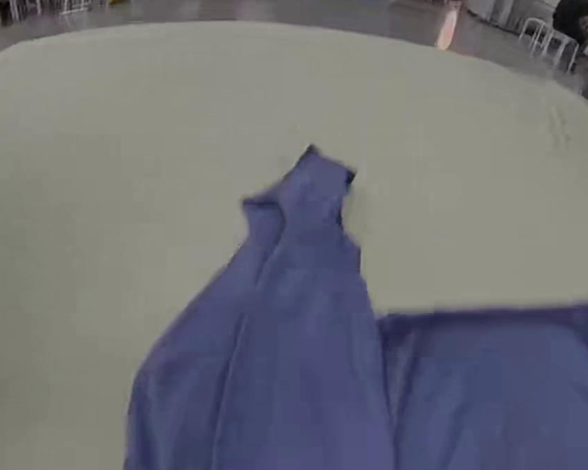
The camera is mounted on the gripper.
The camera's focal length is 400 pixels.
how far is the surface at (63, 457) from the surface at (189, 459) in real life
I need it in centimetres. 10.1cm
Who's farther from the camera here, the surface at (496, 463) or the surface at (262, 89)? the surface at (262, 89)
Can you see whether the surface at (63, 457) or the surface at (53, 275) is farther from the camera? the surface at (53, 275)
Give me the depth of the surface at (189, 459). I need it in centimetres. 23.7cm
